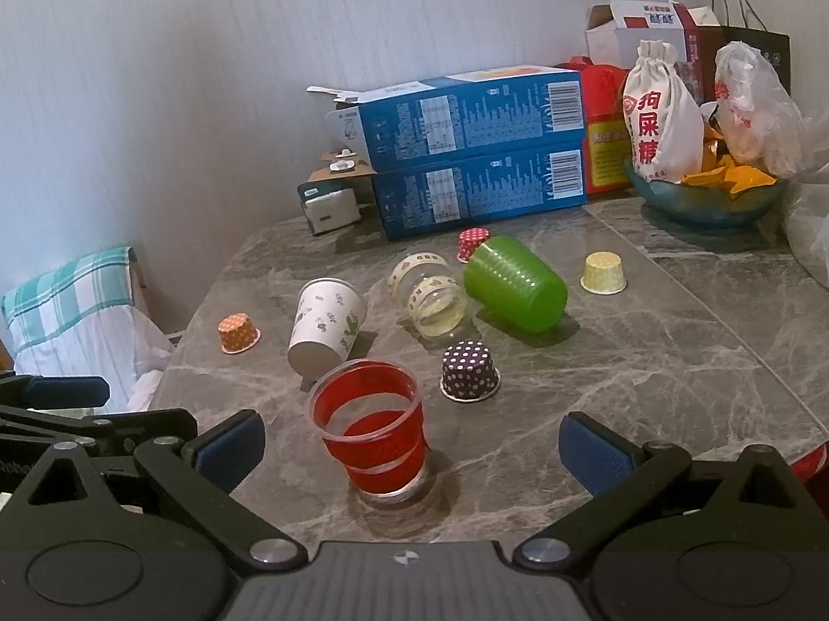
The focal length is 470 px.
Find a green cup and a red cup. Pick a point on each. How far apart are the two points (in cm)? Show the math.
Green cup: pixel (509, 279), depth ~ 40.3 cm
Red cup: pixel (381, 449), depth ~ 26.2 cm
Gap across the image ~ 14.9 cm
Depth gap = 40.3 - 26.2 = 14.1 cm
Straight-line distance = sqrt(gap across the image**2 + depth gap**2) = sqrt(14.9**2 + 14.1**2) = 20.5 cm
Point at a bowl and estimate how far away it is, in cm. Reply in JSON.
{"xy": [709, 208], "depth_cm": 46.4}
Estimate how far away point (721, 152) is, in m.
0.524
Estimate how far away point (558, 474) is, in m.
0.281
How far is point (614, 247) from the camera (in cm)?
52.6
